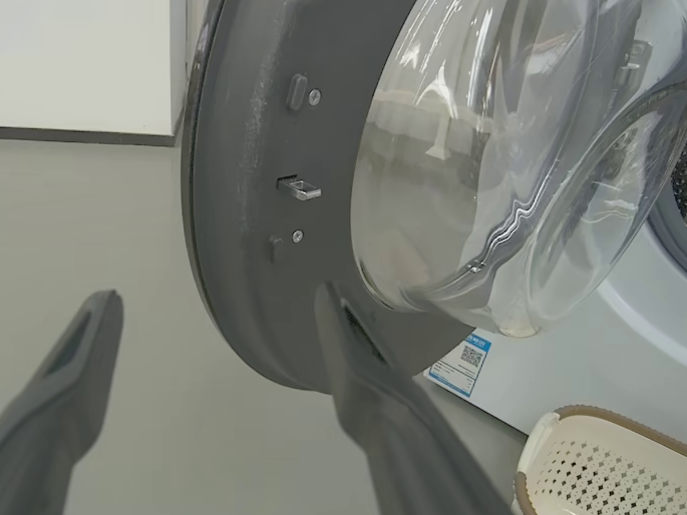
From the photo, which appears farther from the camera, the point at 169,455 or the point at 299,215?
the point at 169,455

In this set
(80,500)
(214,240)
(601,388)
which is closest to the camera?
(214,240)

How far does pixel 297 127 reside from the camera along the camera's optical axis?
0.224 m

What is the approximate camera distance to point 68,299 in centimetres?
76.6

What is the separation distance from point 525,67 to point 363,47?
91 mm

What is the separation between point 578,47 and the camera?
11.08 inches

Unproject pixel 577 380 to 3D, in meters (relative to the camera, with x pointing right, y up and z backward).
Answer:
(0.268, -0.143, -0.657)

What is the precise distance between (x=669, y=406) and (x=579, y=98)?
0.455 m

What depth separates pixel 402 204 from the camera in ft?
0.939

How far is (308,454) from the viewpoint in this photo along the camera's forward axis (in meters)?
0.632

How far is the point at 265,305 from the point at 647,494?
1.855ft

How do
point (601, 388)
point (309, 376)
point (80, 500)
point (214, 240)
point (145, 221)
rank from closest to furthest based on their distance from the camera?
point (214, 240)
point (309, 376)
point (80, 500)
point (601, 388)
point (145, 221)

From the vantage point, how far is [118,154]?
1.346 meters

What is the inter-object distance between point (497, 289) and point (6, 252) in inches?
35.40

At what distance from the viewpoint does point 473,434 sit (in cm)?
72.0

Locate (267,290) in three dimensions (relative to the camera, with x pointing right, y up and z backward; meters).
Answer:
(-0.041, -0.018, -0.261)

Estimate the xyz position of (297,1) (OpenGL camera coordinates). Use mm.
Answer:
(-18, 106, -195)

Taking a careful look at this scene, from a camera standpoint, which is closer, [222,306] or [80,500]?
[222,306]

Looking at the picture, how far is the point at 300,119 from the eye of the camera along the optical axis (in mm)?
223

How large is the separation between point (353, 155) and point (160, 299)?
2.157 feet

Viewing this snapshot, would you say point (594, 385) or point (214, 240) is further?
point (594, 385)

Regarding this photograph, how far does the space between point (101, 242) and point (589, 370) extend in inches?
33.05

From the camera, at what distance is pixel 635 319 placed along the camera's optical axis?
0.603 m
